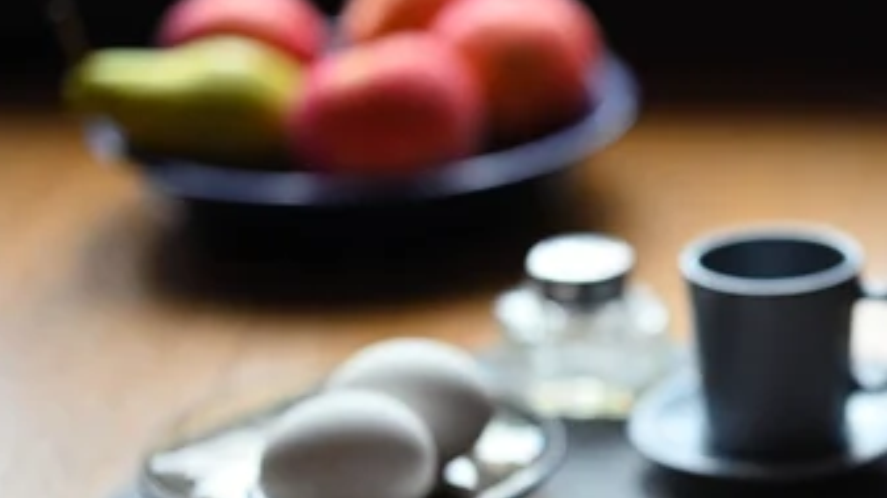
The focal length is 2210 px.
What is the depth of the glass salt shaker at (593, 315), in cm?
118.6
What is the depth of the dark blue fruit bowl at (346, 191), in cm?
139.9
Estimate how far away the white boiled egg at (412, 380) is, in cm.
104.2
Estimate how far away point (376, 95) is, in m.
1.386
